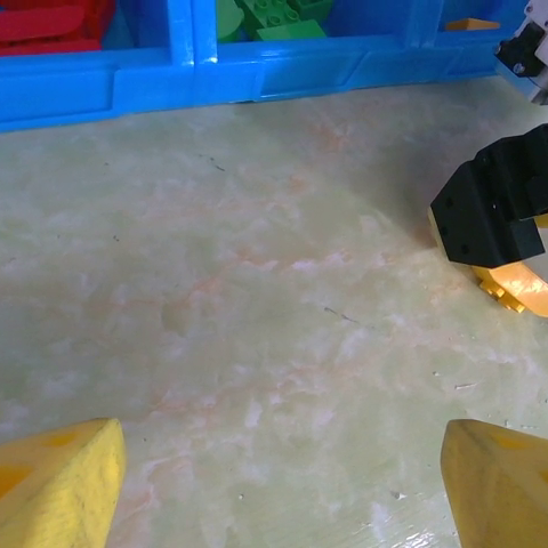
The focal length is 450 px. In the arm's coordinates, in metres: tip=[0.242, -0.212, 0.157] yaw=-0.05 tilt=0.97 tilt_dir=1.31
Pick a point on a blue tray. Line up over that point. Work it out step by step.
Blue tray: at (161, 59)
Going straight down, the gripper lands at: (197, 449)
Offset right in the image ~ -0.043 m
Offset up in the image ~ 0.182 m
Image right, in the arm's axes = (cos(yaw), sin(yaw)) = (cos(-0.05), sin(-0.05)) = (0.999, -0.050)
Image up, in the arm's axes = (-sin(yaw), cos(yaw)) = (0.050, 0.999)
Move = offset right * image right + offset up * image up = -0.043 * (0.999, -0.050) + 0.182 * (0.050, 0.999) = (-0.034, 0.184) m
Goal = tip + move = (0.242, -0.212) + (-0.034, 0.184) = (0.208, -0.028) m
Length of the move = sqrt((-0.034)**2 + 0.184**2) = 0.187 m
Lined up before moving (within 0.02 m)? 0.187 >= 0.02, so no
